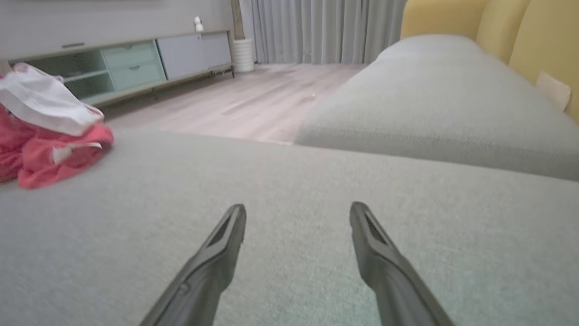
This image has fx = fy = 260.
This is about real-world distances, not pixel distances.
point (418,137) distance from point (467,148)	80 mm
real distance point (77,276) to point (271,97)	2157 mm
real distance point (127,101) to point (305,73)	1857 mm
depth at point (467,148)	436 mm
